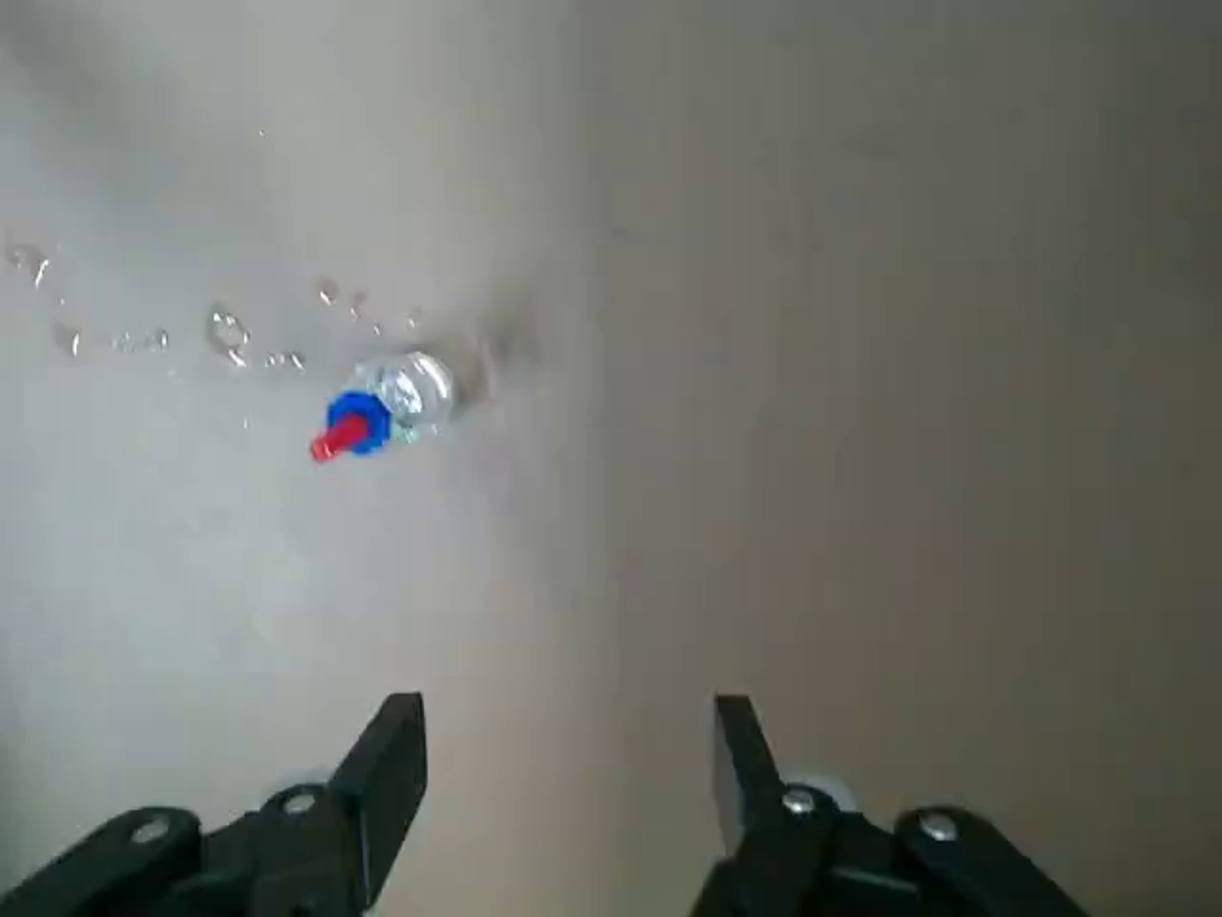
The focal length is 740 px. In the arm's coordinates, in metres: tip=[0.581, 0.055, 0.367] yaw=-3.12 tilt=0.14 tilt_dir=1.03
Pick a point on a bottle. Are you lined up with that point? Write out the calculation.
Bottle: pixel (401, 396)
Going straight down, the gripper lands at: (642, 418)
Gap right in the picture ≈ -0.138 m
Gap up in the picture ≈ 0.026 m
Picture right, in the arm's axes = (cos(yaw), sin(yaw)) = (cos(-3.12), sin(-3.12)) = (-1.000, -0.022)
Picture up, in the arm's axes = (-sin(yaw), cos(yaw)) = (0.022, -1.000)
Move = gap right × picture right + gap up × picture up = -0.138 × (-1.000, -0.022) + 0.026 × (0.022, -1.000) = (0.139, -0.023) m
Target = tip + move = (0.581, 0.055) + (0.139, -0.023) = (0.720, 0.032) m
Distance to move = √(0.139² + (-0.023)²) = 0.141 m
Lined up (within 0.02 m)? 0.141 ≥ 0.02, so no
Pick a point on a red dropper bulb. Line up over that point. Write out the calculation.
Red dropper bulb: pixel (350, 430)
Going straight down, the gripper lands at: (642, 418)
Gap right in the picture ≈ -0.153 m
Gap up in the picture ≈ 0.013 m
Picture right, in the arm's axes = (cos(yaw), sin(yaw)) = (cos(-3.12), sin(-3.12)) = (-1.000, -0.022)
Picture up, in the arm's axes = (-sin(yaw), cos(yaw)) = (0.022, -1.000)
Move = gap right × picture right + gap up × picture up = -0.153 × (-1.000, -0.022) + 0.013 × (0.022, -1.000) = (0.153, -0.010) m
Target = tip + move = (0.581, 0.055) + (0.153, -0.010) = (0.734, 0.045) m
Distance to move = √(0.153² + (-0.010)²) = 0.153 m
Lined up before moving (within 0.02 m)? 0.153 ≥ 0.02, so no
